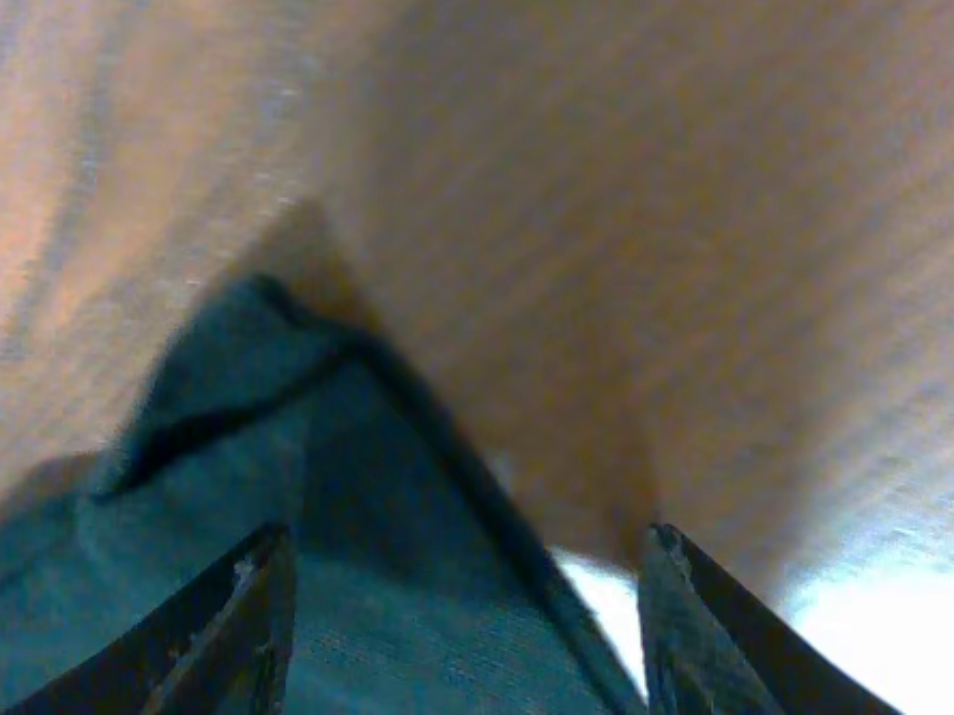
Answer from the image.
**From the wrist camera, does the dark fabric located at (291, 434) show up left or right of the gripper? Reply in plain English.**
To line up with the dark fabric located at (291, 434), the gripper must shift left.

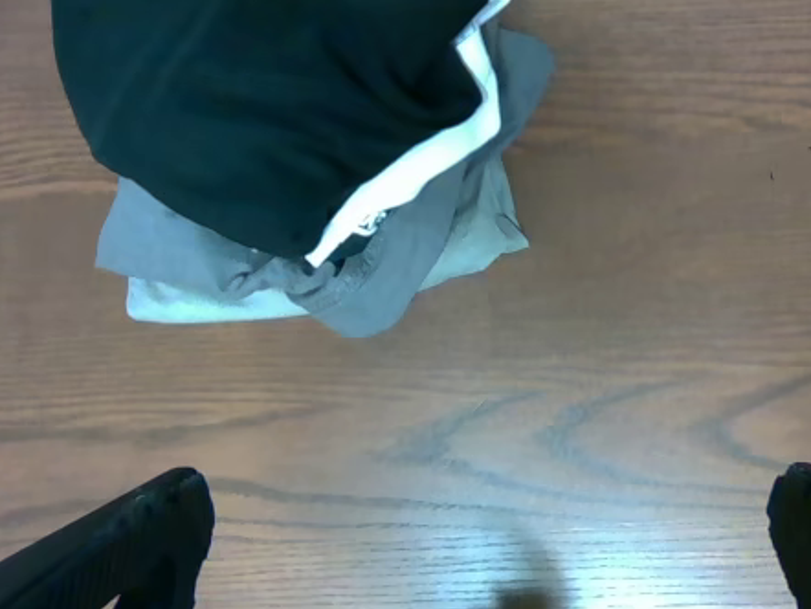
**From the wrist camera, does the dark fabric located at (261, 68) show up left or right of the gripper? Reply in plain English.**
To line up with the dark fabric located at (261, 68), the gripper must shift left.

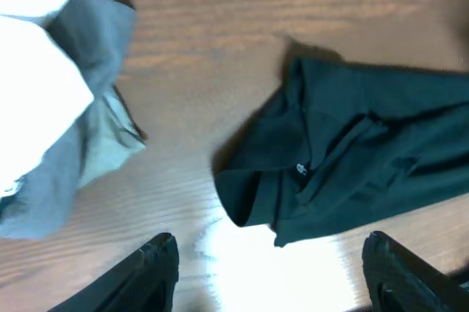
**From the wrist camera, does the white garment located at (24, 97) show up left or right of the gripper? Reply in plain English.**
To line up with the white garment located at (24, 97), the gripper must shift left.

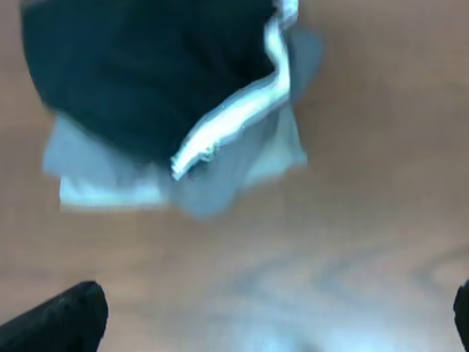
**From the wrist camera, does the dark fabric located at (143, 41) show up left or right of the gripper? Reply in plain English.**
To line up with the dark fabric located at (143, 41), the gripper must shift left.

